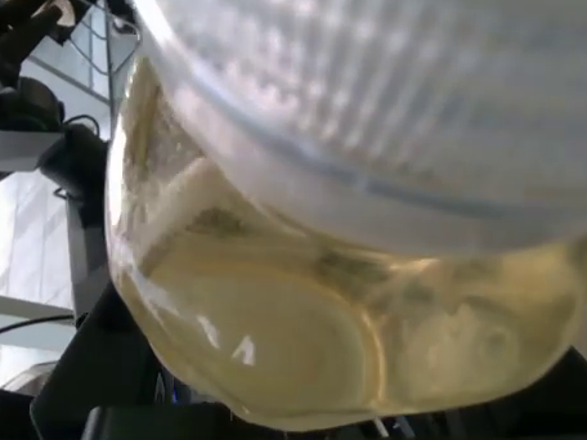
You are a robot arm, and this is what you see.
Find the real distance, not the image one, between the point at (92,77) and the point at (88,103). Use feet. Digits only.

1.3

What's the distance to the point at (88,103) from the camera position? Use feet. Digits only.

8.9

I want to know how far the point at (80,57) is from the camera. Use feet. Digits only.

9.8

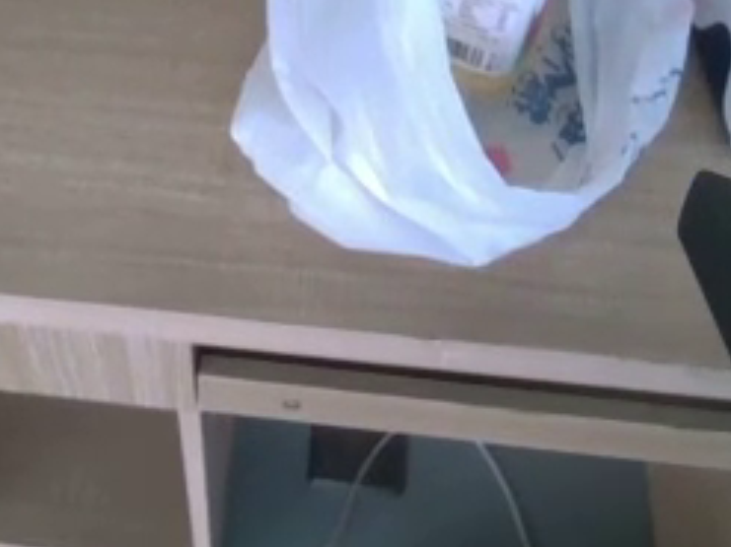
Find the real distance, not the image one, between the point at (131,456) and the point at (424,42). Use feet. Digits only.

2.4

What's the distance to the point at (131,456) from the camera position? Use feet. Digits only.

3.3

I want to know how far the point at (477,424) is from the camera. Use feet. Digits only.

1.9

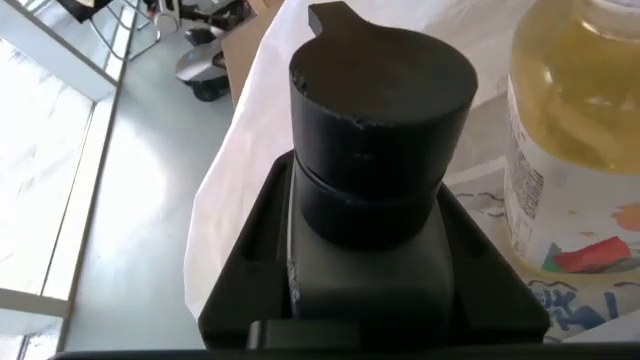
Find the real distance, not the image one, between the point at (124,211) and the point at (158,317). Use feet. Digits only.

2.1

What's the distance to the point at (352,287) from the camera position? Use feet. Digits only.

0.2

I want to know how far the point at (158,317) is from the camera. Use feet. Digits only.

4.0

